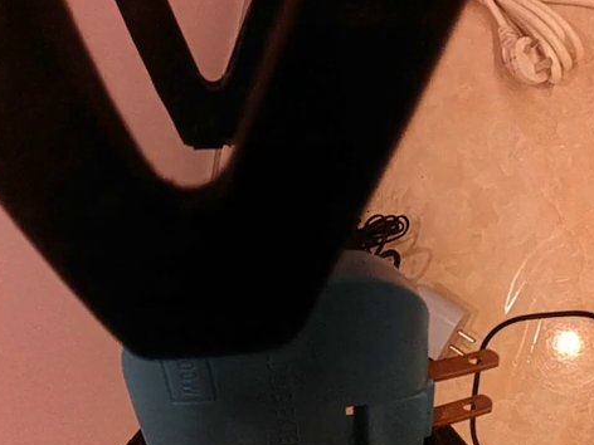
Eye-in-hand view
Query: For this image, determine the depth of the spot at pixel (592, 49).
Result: 10.3 inches
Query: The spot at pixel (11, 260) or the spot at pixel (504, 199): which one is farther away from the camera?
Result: the spot at pixel (11, 260)
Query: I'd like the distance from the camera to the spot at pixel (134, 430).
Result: 21.8 inches
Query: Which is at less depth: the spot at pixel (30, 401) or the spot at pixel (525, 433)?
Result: the spot at pixel (525, 433)
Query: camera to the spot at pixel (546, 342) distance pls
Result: 10.5 inches
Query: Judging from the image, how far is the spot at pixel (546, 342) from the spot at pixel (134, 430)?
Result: 21.1 inches
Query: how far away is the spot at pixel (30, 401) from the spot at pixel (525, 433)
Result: 21.1 inches
